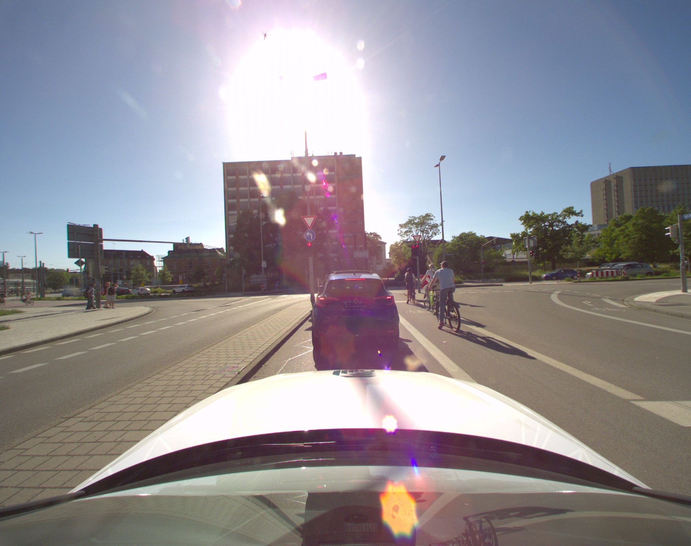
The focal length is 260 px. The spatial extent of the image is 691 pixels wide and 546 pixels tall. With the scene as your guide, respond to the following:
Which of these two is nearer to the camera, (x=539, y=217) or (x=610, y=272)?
(x=610, y=272)

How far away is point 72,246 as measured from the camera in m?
18.3

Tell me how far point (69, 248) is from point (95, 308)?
4495mm

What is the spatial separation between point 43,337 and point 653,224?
76.0 m

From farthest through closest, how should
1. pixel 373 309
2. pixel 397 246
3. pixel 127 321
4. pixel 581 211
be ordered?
pixel 397 246, pixel 581 211, pixel 127 321, pixel 373 309

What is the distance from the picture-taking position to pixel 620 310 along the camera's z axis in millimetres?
9089

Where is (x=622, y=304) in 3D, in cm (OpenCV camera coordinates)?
(1087, 128, 1031)

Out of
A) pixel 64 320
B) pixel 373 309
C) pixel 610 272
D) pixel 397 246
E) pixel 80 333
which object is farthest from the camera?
pixel 397 246

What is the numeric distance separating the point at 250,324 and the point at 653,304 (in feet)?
47.1

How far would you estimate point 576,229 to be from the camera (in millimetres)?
41970

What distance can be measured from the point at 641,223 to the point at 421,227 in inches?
1635

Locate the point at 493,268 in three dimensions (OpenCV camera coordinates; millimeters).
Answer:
(27319, -638, 49524)

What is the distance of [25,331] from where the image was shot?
31.4 feet

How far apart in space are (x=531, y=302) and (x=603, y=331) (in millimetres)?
5844

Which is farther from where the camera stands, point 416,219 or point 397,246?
point 397,246

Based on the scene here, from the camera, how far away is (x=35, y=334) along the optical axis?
332 inches

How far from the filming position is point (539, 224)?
46736 millimetres

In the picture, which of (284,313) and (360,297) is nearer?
(360,297)

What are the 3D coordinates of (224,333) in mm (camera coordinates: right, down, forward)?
(-3406, 1651, 7024)

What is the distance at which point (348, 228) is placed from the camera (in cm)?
7989

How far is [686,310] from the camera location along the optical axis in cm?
806

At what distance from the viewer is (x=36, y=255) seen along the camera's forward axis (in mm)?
57859

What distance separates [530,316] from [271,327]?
8.19 meters
